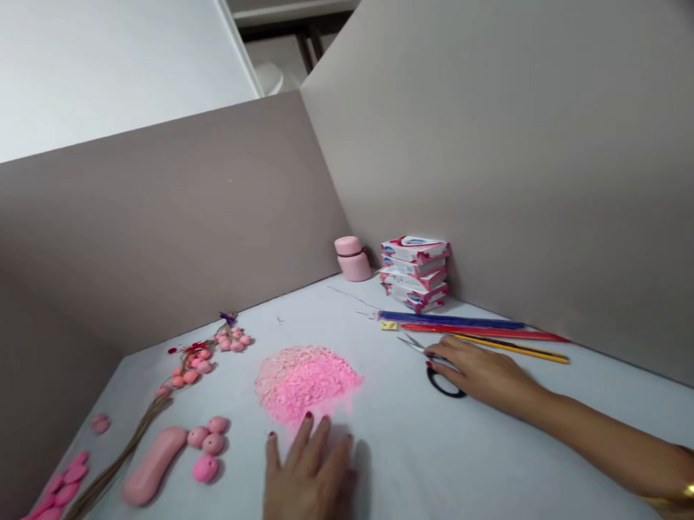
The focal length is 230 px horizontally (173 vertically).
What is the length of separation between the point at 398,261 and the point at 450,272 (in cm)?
9.6

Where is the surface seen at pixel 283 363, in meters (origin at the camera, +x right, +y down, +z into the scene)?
(-0.112, 0.248, 0.386)

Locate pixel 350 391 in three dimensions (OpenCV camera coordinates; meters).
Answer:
(0.004, 0.265, 0.353)

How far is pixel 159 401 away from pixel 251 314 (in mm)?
296

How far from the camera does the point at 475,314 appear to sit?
489mm

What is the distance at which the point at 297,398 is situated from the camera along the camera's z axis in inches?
13.09

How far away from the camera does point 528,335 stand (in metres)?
0.429

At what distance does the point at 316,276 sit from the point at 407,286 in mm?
312

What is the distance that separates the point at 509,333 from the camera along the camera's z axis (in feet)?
1.432

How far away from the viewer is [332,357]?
409mm

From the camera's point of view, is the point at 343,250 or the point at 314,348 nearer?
the point at 314,348

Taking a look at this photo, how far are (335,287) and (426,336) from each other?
28.7cm

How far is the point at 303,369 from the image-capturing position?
37.1 cm

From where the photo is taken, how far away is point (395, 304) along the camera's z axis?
54.8cm

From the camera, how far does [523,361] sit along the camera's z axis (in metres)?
0.385

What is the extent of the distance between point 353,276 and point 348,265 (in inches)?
1.93

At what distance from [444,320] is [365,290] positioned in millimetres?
198

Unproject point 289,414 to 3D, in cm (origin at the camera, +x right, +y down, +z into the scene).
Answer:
(-8.3, 29.8, 31.4)

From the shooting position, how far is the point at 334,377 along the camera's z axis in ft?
1.193
